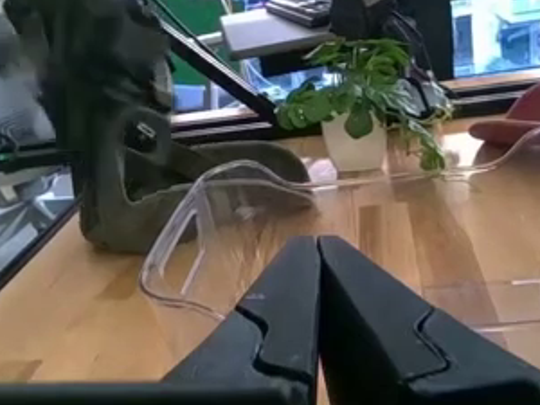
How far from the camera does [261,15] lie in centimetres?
154.9

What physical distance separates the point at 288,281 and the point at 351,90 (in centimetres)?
49.8

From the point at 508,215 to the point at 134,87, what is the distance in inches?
13.70

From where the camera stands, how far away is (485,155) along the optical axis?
2.016ft

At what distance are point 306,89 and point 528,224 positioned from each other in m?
0.242

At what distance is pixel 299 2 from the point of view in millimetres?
1424

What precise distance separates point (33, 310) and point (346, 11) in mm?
472

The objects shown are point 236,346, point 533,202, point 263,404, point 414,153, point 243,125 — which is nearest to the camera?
point 263,404

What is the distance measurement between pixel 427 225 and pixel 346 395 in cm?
43.7

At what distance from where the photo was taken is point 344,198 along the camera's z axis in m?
0.586

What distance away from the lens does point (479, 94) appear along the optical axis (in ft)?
2.539

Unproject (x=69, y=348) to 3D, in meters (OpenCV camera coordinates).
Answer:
(-0.146, 0.105, 0.431)

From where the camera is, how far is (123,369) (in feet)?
1.309

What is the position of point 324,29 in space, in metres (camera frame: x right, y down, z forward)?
(0.112, -0.351, 1.161)

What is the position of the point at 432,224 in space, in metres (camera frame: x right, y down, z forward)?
(0.140, 0.018, 0.505)

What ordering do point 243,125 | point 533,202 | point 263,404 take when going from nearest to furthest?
point 263,404, point 533,202, point 243,125

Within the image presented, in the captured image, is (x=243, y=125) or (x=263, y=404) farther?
(x=243, y=125)

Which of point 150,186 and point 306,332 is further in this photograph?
point 150,186

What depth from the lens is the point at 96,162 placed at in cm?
52.0

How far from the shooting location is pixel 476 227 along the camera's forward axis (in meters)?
0.490

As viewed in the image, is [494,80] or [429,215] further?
[494,80]

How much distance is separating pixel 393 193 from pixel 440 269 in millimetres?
145

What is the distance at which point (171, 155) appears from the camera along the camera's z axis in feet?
1.865
